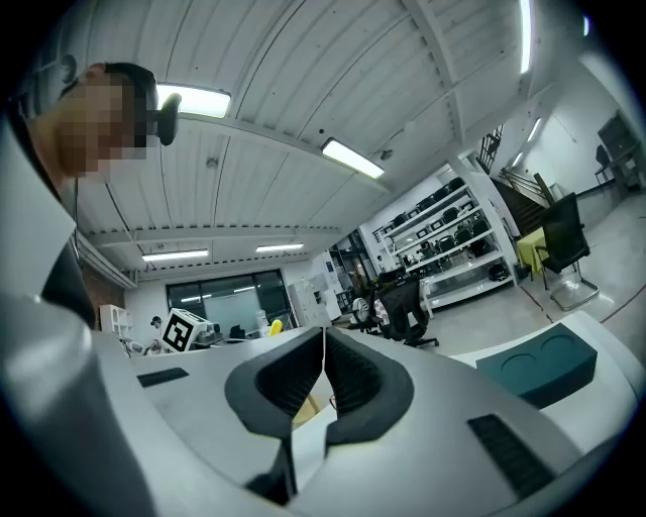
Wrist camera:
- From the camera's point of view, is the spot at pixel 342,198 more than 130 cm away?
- Yes.
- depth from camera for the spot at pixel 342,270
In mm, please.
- 5066 mm.
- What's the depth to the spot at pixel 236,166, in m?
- 1.617 m.
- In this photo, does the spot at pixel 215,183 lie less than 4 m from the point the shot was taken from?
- Yes.
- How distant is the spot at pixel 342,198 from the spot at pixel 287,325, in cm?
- 396.1 cm.
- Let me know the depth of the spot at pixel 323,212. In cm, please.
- 356.2 cm.
